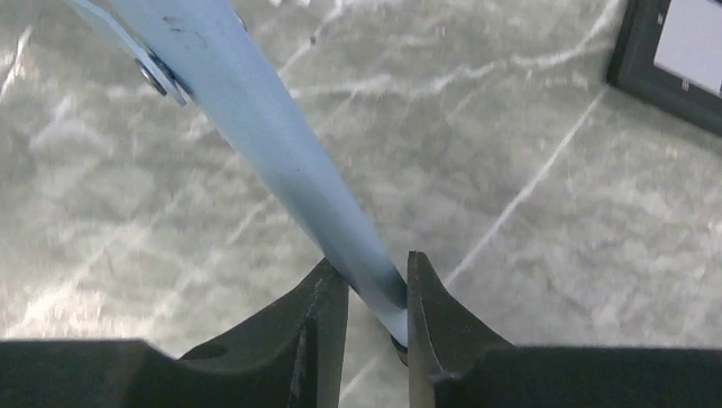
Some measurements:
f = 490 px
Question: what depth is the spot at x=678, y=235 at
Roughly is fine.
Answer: 22 centimeters.

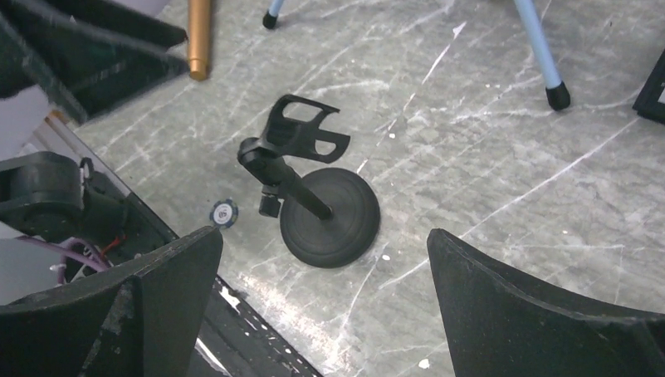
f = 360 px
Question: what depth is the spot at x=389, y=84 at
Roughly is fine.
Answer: 45 centimeters.

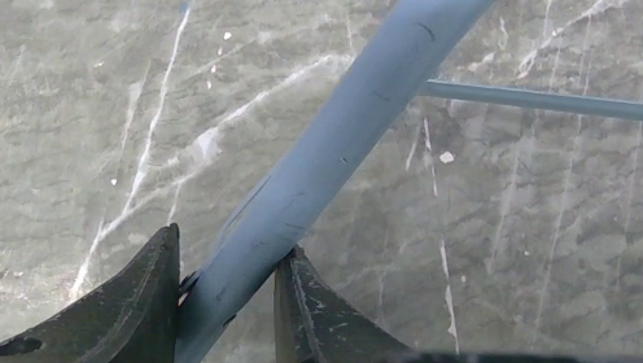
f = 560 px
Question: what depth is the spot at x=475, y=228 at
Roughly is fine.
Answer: 29 centimeters.

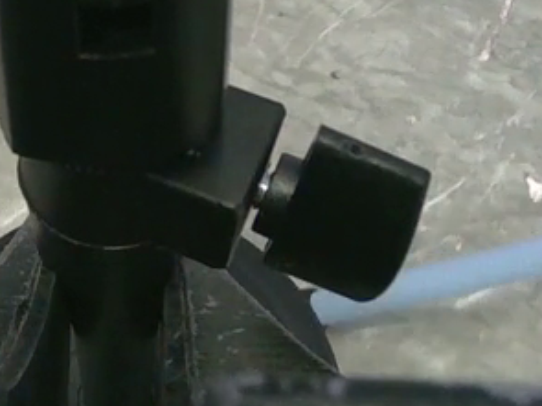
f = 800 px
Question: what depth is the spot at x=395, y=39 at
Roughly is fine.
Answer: 38 centimeters.

